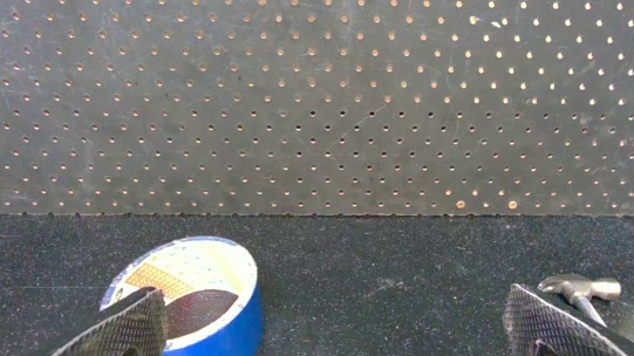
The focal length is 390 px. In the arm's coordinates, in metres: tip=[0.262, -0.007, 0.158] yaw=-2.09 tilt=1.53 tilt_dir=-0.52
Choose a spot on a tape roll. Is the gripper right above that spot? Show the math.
Tape roll: at (202, 269)
Where the gripper would land: below the picture
Error right in the picture ≈ -0.101 m
Error up in the picture ≈ 0.136 m
Picture right, in the arm's axes = (cos(yaw), sin(yaw)) = (cos(-2.09), sin(-2.09)) = (-0.496, -0.868)
Picture up, in the arm's axes = (-sin(yaw), cos(yaw)) = (0.868, -0.496)
Move = error right * picture right + error up * picture up = -0.101 * (-0.496, -0.868) + 0.136 * (0.868, -0.496) = (0.168, 0.020) m
Goal = tip + move = (0.262, -0.007) + (0.168, 0.020) = (0.430, 0.013) m
Distance to move = sqrt(0.168^2 + 0.020^2) = 0.169 m
Lined up (within 0.02 m)? 0.169 >= 0.02, so no
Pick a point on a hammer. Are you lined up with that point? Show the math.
Hammer: at (577, 287)
Where the gripper would land: below the picture
Error right in the picture ≈ 0.171 m
Error up in the picture ≈ 0.126 m
Picture right, in the arm's axes = (cos(yaw), sin(yaw)) = (cos(-2.09), sin(-2.09)) = (-0.496, -0.868)
Picture up, in the arm's axes = (-sin(yaw), cos(yaw)) = (0.868, -0.496)
Move = error right * picture right + error up * picture up = 0.171 * (-0.496, -0.868) + 0.126 * (0.868, -0.496) = (0.025, -0.211) m
Goal = tip + move = (0.262, -0.007) + (0.025, -0.211) = (0.287, -0.218) m
Distance to move = sqrt(0.025^2 + (-0.211)^2) = 0.212 m
Lined up (within 0.02 m)? 0.212 >= 0.02, so no
